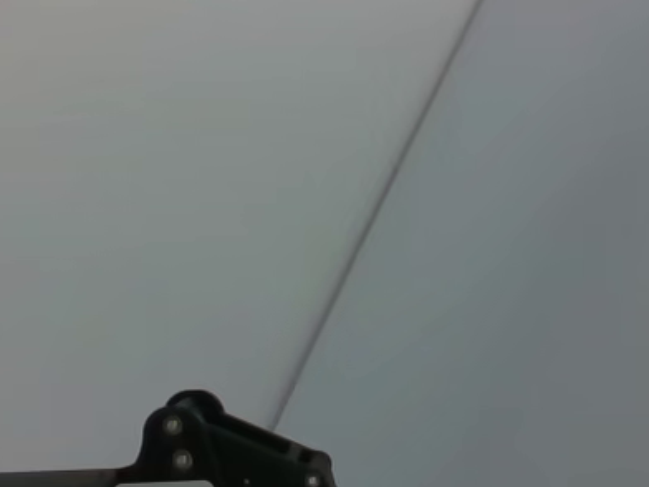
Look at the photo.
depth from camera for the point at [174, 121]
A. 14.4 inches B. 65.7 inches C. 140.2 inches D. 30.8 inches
D.

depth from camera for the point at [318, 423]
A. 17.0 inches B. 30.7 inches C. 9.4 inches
B.

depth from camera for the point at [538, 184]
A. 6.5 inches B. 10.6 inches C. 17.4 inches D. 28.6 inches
D.

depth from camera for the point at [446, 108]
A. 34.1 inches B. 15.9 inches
A.

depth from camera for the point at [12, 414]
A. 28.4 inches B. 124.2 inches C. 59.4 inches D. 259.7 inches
A.

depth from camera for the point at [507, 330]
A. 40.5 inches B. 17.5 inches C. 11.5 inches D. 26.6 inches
D.

